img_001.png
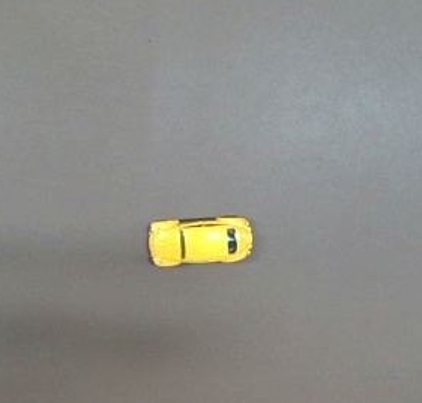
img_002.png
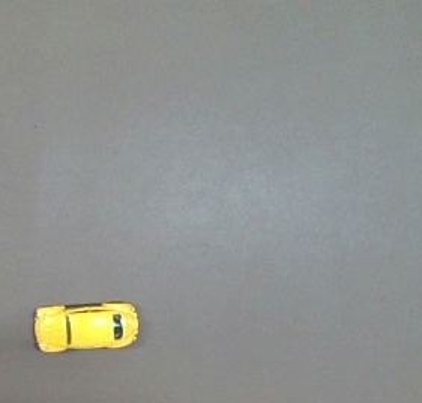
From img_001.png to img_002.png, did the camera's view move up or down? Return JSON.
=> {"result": "up"}
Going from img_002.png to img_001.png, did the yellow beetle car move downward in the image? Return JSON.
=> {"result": "no"}
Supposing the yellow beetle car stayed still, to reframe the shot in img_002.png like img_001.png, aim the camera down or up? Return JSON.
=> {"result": "down"}
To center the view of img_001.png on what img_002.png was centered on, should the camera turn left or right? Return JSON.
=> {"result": "right"}
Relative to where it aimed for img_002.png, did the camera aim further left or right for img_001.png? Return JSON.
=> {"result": "left"}
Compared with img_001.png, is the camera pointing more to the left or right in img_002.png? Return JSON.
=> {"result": "right"}
